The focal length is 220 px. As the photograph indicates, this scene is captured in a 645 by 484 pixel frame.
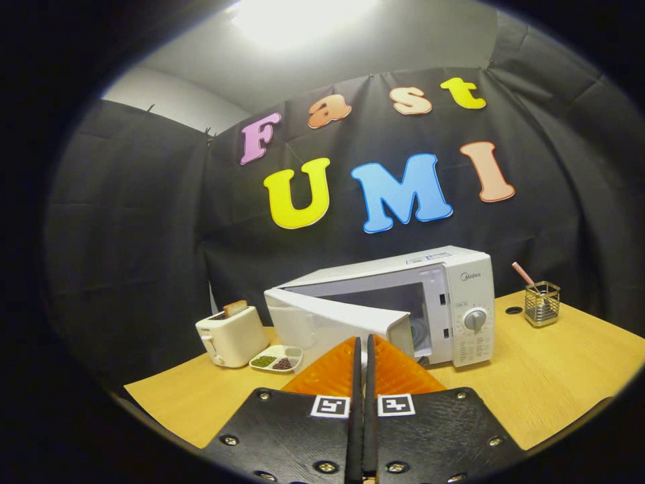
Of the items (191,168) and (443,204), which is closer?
(443,204)

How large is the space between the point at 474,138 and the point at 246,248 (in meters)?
1.131

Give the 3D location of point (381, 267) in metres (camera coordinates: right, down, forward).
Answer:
(0.105, 0.052, 0.385)

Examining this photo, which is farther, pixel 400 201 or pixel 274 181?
pixel 274 181

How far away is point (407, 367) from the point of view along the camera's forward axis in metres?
0.089

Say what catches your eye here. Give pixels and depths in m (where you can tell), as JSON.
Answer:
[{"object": "cream toaster", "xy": [229, 334], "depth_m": 0.520}, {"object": "wooden table", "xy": [554, 376]}, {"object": "wire holder", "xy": [541, 304]}, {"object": "white microwave", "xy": [460, 296], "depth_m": 0.272}]

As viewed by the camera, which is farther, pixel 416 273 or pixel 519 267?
pixel 519 267

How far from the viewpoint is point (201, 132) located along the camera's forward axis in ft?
3.709

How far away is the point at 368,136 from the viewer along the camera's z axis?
2.623 feet

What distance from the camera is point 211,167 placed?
1149 millimetres

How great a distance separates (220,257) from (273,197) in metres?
0.454

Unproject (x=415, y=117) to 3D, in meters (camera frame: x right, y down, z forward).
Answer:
(0.353, -0.611, 0.722)

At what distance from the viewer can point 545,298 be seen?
0.923ft

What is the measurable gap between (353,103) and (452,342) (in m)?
1.100

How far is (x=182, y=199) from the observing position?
1.008 m

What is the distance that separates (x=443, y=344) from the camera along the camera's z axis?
0.303 metres

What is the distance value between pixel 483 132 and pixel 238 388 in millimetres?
1266

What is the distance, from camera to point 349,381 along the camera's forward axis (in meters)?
0.083
